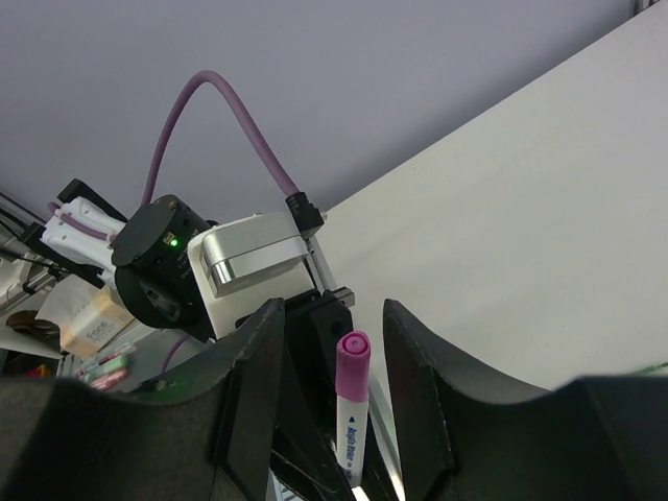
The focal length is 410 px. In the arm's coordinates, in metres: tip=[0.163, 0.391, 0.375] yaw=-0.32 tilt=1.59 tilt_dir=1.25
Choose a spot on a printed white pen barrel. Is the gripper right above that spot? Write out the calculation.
Printed white pen barrel: pixel (353, 349)
Spot straight below the gripper: (502, 494)
Offset right in the image ≈ 0.005 m (measured parallel to the ground, though from here the point appears left of the landing spot)
Offset up in the image ≈ -0.014 m (measured parallel to the ground, though from here the point appears above the landing spot)
Image right, in the arm's axes = (cos(yaw), sin(yaw)) = (cos(-0.32), sin(-0.32)) = (0.949, -0.315)
Image up, in the arm's axes = (-sin(yaw), cos(yaw)) = (0.315, 0.949)
Move = offset right × image right + offset up × image up = 0.005 × (0.949, -0.315) + (-0.014) × (0.315, 0.949) = (0.000, -0.015) m
Goal = tip + move = (0.163, 0.391) + (0.000, -0.015) = (0.163, 0.376) m
Length of the move = √(0.000² + (-0.015)²) = 0.015 m
Lined up (within 0.02 m)? 0.015 < 0.02, so yes
